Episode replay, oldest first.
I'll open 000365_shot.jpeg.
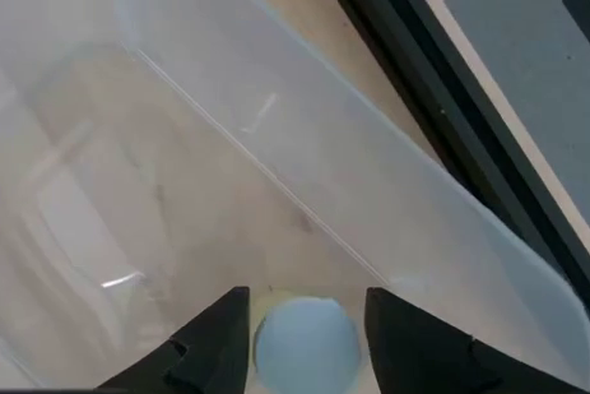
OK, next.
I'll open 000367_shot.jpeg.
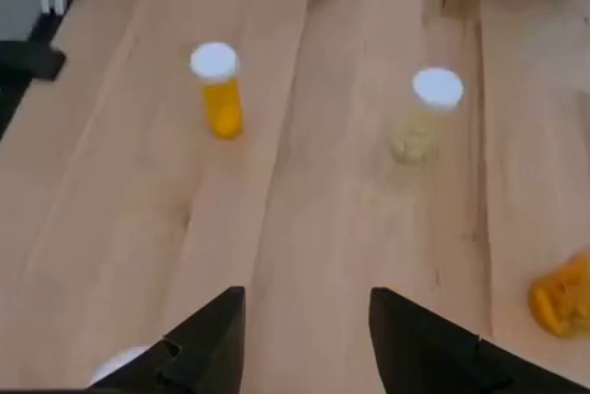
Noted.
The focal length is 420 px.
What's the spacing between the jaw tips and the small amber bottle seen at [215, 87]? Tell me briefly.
About 0.171 m.

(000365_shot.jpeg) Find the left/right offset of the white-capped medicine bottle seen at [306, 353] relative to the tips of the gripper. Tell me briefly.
Should be 0.003 m left.

